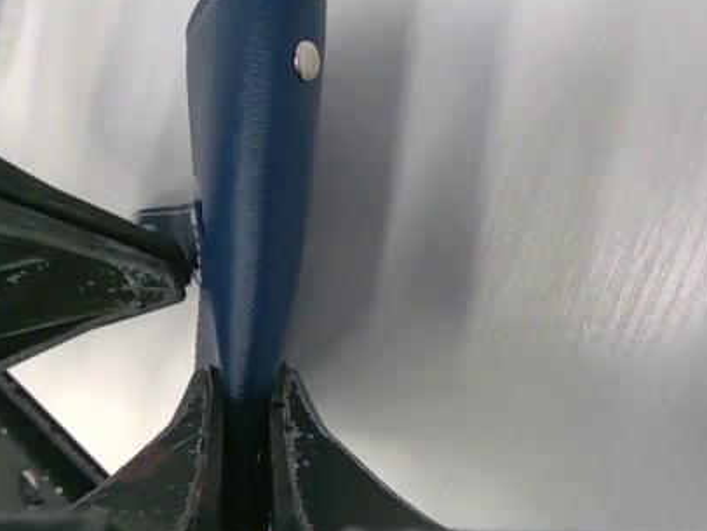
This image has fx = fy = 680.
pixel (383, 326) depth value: 17 centimeters
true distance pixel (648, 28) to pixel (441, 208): 5 centimeters
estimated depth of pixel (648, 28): 14 centimeters
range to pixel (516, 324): 15 centimeters
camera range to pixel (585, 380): 14 centimeters
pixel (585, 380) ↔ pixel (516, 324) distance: 2 centimeters
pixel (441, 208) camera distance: 16 centimeters
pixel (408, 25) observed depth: 17 centimeters
